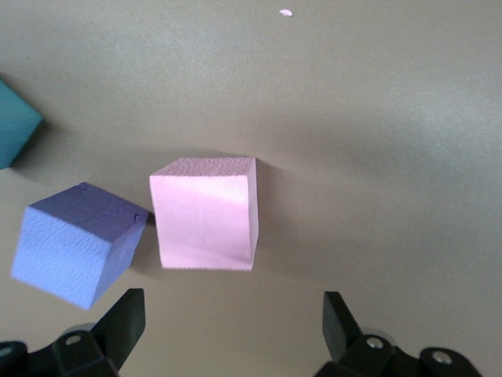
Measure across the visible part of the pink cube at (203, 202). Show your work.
Actual size: about 7.8 cm
Opposite edges: (203, 158), (205, 269)
Apparent size = sqrt((205 - 203)^2 + (269 - 158)^2) = 111 px
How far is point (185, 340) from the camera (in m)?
0.291
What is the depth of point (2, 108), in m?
0.210
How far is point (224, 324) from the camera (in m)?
0.282
